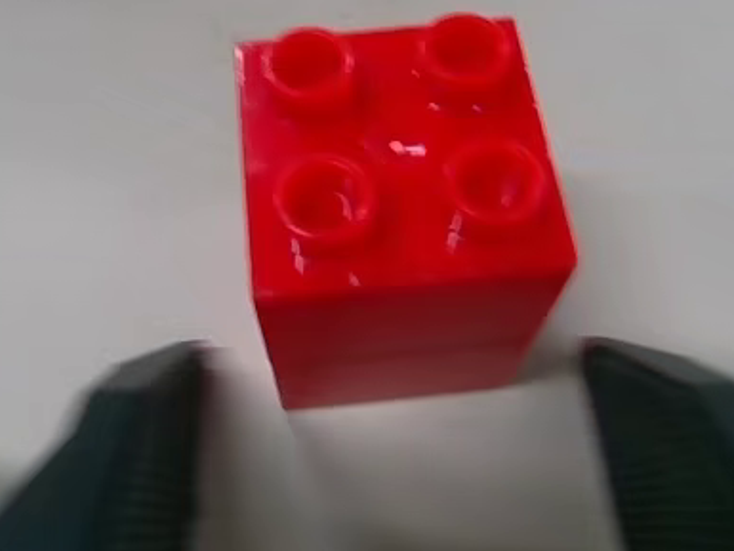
Seen from the camera, the spot at x=485, y=130 lies at a depth of 8.1 cm.
The distance between the lens and the spot at x=435, y=128 is 8.1 cm.
The range from the camera to the spot at x=218, y=357 is 9.9 cm.
Looking through the camera, the spot at x=151, y=424 is about 7.9 cm away.
The distance of the spot at x=294, y=244 from the spot at x=357, y=407 is about 3.1 cm.
